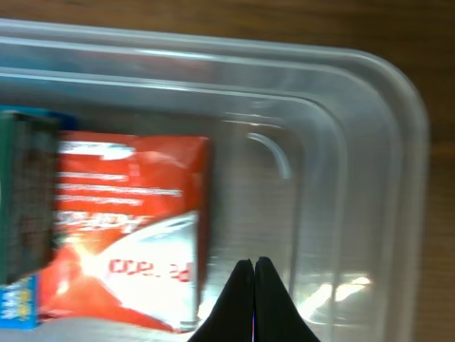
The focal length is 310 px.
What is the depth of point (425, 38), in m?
0.166
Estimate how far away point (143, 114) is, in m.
0.168
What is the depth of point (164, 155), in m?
0.134
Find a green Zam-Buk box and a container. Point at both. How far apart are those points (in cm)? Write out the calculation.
Green Zam-Buk box: at (4, 141), depth ≈ 10.7 cm
Container: at (307, 112), depth ≈ 17.0 cm
Difference in the image plane ≈ 11.9 cm
Depth difference = 17.0 - 10.7 = 6.3 cm
Straight-line distance = √(difference in the image plane² + depth difference²) = √(11.9² + 6.3²) = 13.5 cm
